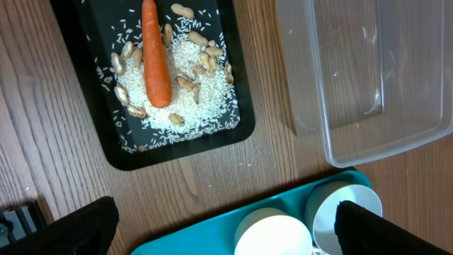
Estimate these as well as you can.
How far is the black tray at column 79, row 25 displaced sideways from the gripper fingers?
17.2 centimeters left.
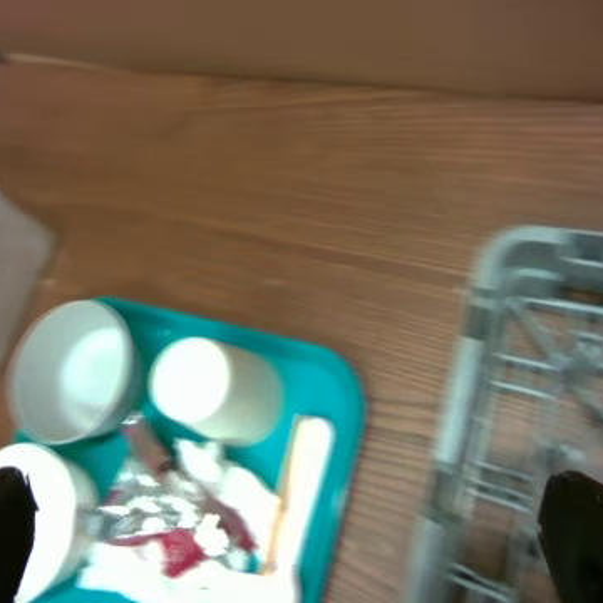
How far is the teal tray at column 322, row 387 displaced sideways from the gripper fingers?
2.5 centimeters right.
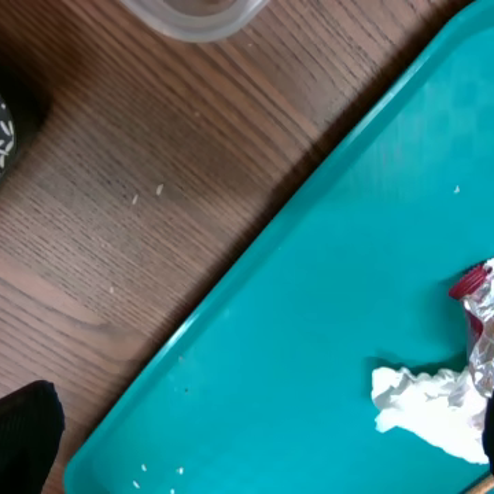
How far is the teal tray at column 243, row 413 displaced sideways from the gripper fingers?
2.0 centimeters left.
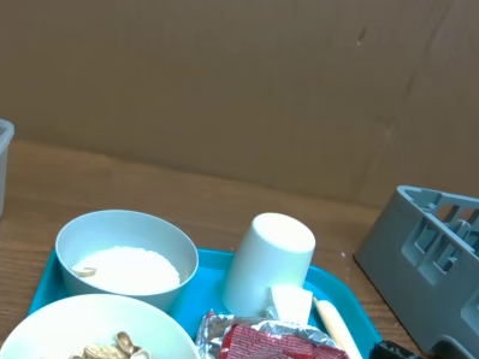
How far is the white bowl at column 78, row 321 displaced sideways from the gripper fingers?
7.1 centimeters left.
